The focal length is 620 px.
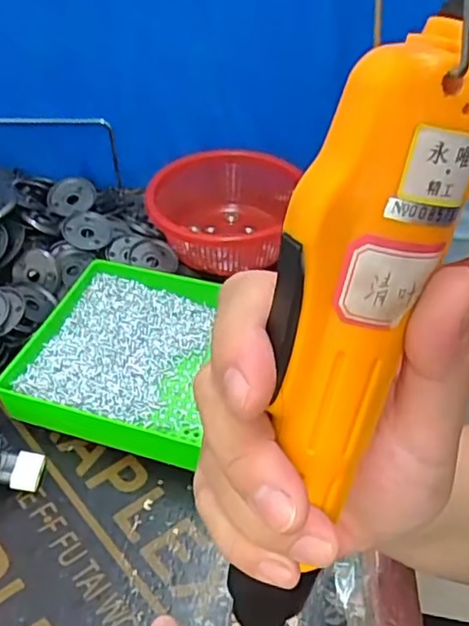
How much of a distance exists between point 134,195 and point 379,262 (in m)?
0.506

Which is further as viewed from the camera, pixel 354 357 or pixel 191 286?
pixel 191 286

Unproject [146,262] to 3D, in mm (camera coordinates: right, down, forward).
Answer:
(-77, -42, 549)

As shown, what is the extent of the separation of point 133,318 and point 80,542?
17.5 centimetres

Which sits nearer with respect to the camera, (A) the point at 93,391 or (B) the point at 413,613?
(B) the point at 413,613

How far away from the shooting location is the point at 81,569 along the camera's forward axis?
35.0cm

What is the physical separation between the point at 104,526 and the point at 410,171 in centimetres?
30.2

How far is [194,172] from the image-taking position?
1.956 feet

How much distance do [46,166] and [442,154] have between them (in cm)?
56.5

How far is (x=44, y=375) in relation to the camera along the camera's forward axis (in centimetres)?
42.8

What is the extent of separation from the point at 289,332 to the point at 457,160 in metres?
0.060

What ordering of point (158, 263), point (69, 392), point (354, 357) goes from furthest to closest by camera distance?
point (158, 263)
point (69, 392)
point (354, 357)

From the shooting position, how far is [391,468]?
19.7 cm

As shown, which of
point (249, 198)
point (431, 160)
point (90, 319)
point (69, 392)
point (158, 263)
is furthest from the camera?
point (249, 198)

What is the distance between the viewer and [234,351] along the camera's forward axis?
17.5 cm

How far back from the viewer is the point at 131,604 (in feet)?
1.100

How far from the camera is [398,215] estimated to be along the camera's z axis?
0.518 feet

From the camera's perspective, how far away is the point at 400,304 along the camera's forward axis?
0.554ft

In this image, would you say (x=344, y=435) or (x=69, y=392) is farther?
(x=69, y=392)

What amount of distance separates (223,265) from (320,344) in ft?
1.293

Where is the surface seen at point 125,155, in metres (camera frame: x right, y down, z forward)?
(-0.114, -0.161, 0.667)

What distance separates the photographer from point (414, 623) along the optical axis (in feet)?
1.058

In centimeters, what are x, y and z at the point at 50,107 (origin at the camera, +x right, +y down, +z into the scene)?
(-17.8, -19.6, 62.2)
